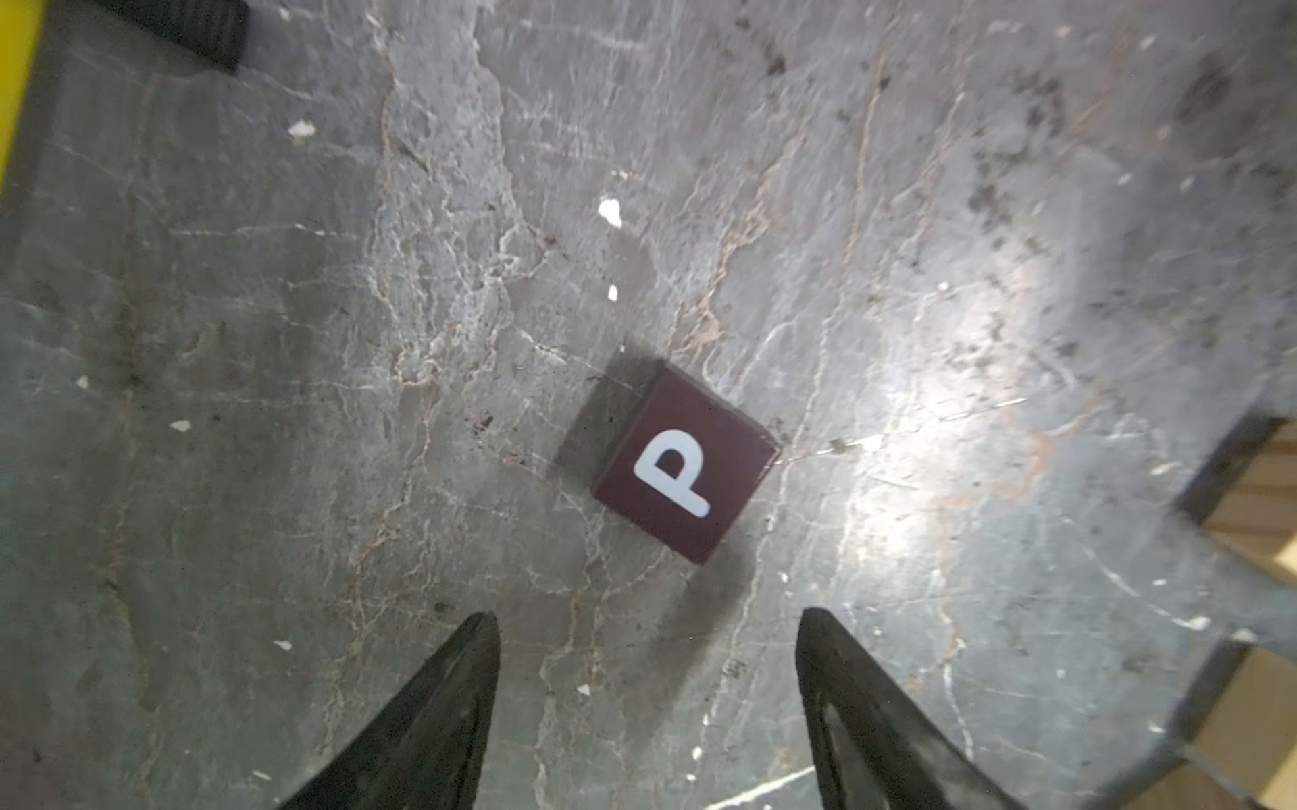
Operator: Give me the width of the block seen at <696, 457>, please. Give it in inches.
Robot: 1.1 in
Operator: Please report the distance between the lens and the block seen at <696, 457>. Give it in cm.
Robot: 9.2 cm
